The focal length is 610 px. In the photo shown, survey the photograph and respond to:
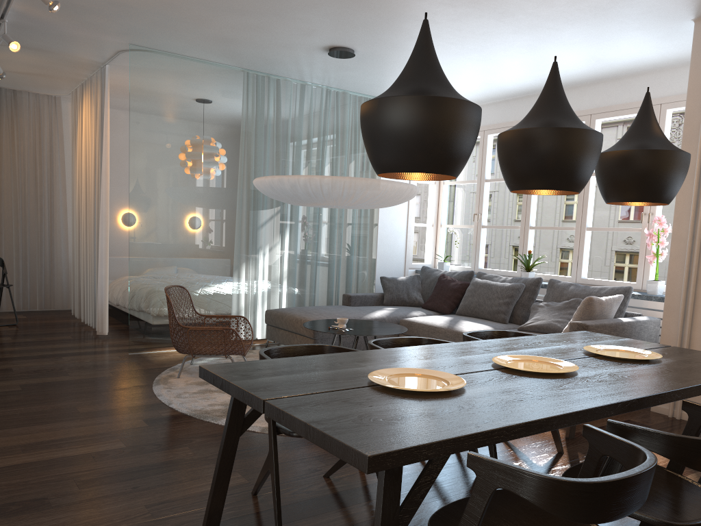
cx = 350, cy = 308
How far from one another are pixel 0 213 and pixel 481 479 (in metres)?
7.72

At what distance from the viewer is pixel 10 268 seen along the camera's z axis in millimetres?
7644

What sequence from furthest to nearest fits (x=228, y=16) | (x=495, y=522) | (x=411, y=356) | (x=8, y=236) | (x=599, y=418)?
(x=8, y=236) > (x=228, y=16) > (x=411, y=356) > (x=599, y=418) > (x=495, y=522)

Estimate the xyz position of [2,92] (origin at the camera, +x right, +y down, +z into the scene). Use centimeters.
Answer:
(-421, -261, 732)

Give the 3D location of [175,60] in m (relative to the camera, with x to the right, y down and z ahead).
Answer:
(-1.61, -2.29, 5.59)

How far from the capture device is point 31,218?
25.4ft

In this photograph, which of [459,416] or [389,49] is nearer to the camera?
[459,416]

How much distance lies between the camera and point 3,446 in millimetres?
3231

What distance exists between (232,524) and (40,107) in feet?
23.0

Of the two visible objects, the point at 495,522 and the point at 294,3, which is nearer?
the point at 495,522

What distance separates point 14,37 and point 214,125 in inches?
72.1

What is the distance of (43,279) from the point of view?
7831 millimetres

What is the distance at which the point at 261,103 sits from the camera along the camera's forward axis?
20.1 feet

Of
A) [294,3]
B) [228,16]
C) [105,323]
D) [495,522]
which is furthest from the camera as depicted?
[105,323]

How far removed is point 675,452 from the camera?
1.76m

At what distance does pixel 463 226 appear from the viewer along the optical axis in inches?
289

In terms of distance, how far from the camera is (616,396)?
2136 mm

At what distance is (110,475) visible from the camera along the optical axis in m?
2.92

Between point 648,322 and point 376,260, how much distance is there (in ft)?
10.7

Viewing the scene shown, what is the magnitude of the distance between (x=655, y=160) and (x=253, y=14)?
3143mm

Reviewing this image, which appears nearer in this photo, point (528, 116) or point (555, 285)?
point (528, 116)

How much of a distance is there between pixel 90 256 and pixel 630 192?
5785 mm

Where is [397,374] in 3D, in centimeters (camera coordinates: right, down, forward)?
(18, 25, 230)
